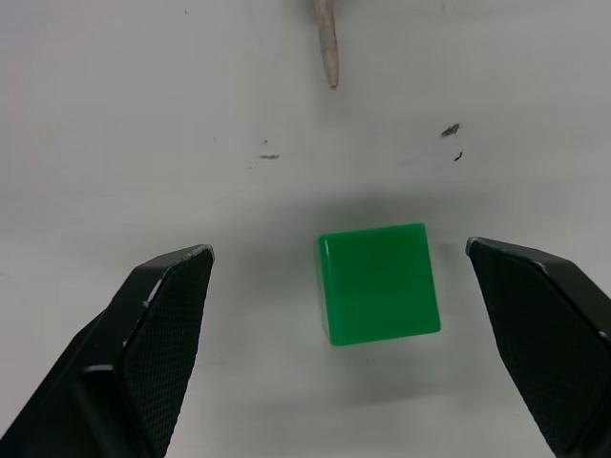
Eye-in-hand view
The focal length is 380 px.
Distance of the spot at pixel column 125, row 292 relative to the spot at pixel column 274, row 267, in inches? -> 2 in
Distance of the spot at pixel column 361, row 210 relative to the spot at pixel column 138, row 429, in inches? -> 3 in
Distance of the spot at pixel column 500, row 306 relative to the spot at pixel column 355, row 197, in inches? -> 2 in
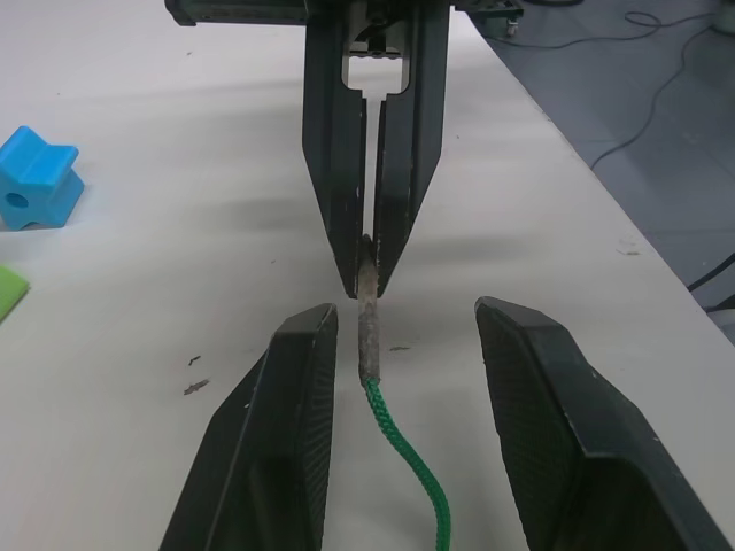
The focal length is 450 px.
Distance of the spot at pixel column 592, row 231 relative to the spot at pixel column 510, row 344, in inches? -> 5 in
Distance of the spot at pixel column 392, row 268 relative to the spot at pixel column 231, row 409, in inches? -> 2 in
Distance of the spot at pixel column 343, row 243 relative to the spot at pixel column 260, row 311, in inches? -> 2 in
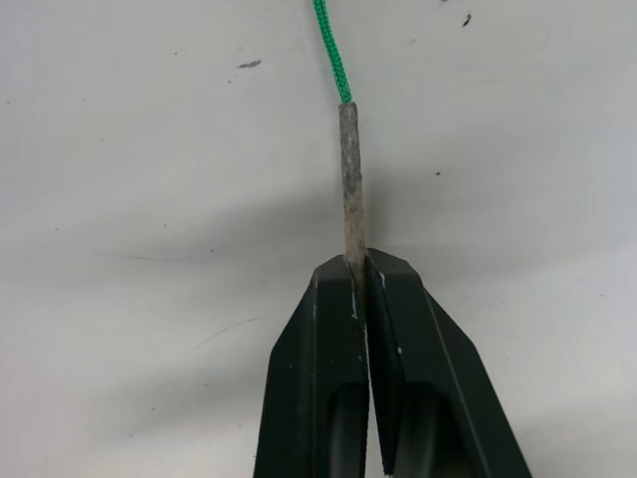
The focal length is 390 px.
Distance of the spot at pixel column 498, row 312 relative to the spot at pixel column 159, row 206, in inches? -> 4 in
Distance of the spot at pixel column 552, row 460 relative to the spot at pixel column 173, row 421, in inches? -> 4 in
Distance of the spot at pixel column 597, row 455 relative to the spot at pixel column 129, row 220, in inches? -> 6 in
